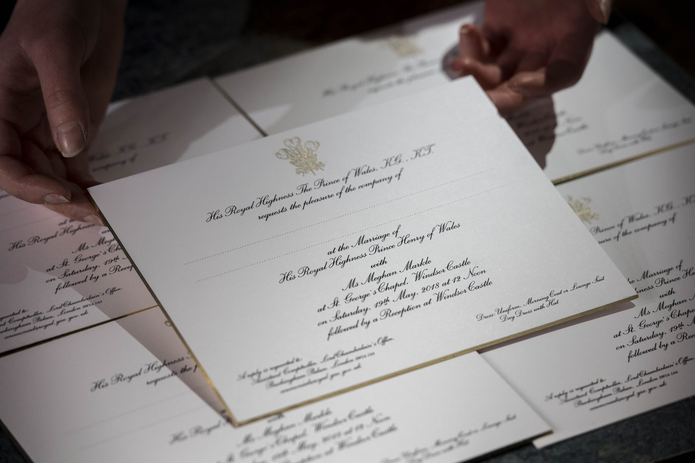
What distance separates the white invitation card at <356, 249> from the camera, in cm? Approx. 31.4 cm
